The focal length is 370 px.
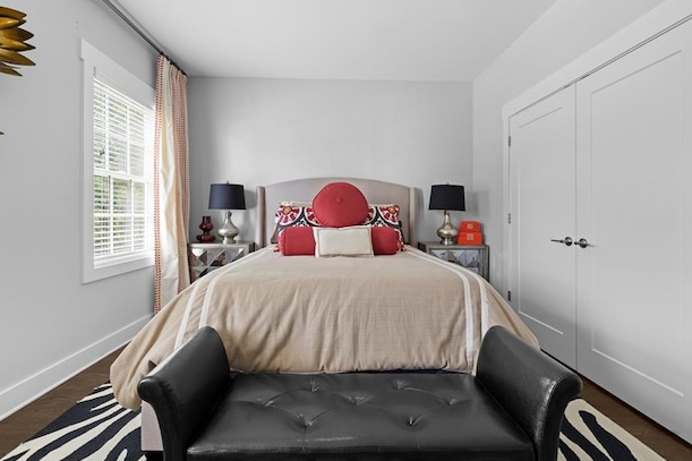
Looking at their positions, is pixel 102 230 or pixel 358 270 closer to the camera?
pixel 358 270

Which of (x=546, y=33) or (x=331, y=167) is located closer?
(x=546, y=33)

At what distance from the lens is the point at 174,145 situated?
349 centimetres

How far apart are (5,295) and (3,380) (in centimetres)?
43

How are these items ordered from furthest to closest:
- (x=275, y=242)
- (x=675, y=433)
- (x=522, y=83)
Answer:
1. (x=275, y=242)
2. (x=522, y=83)
3. (x=675, y=433)

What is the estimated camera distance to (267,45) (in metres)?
3.25

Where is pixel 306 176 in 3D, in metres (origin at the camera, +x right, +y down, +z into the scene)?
(-0.43, -0.59, 4.02)

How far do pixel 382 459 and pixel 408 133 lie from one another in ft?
11.5

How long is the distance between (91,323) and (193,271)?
3.90 feet

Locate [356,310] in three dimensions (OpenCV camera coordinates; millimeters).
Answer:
(46, 362, 1678)

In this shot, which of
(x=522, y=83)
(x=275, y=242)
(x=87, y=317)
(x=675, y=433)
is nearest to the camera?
(x=675, y=433)

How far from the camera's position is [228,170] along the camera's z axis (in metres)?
3.99

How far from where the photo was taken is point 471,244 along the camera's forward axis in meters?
3.83

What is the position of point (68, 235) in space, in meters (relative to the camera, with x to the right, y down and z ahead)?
(-1.76, 0.03, 2.33)

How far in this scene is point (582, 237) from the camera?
2440 mm

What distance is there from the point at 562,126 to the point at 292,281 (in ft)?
7.19

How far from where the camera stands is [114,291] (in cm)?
285

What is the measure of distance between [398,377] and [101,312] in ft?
7.61

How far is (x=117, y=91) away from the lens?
2854mm

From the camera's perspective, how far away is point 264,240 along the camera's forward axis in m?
3.91

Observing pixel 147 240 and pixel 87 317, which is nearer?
pixel 87 317

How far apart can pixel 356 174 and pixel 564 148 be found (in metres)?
2.02

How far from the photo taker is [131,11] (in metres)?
2.73
